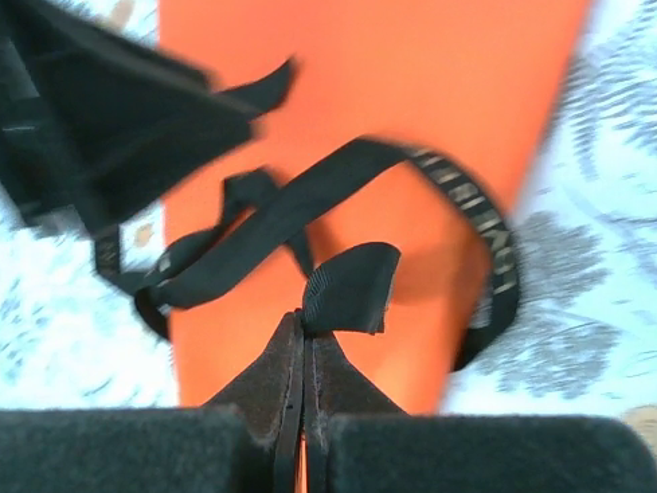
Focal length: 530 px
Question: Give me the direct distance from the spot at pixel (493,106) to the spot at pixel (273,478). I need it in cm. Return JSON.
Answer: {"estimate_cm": 24.5}

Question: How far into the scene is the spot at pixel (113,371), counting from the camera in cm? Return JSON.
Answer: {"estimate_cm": 39.5}

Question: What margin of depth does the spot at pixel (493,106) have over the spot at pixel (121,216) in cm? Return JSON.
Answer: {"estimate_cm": 6.5}

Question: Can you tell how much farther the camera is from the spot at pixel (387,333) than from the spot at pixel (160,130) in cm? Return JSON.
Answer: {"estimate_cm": 5.8}

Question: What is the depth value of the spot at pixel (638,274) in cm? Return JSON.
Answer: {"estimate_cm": 23.8}

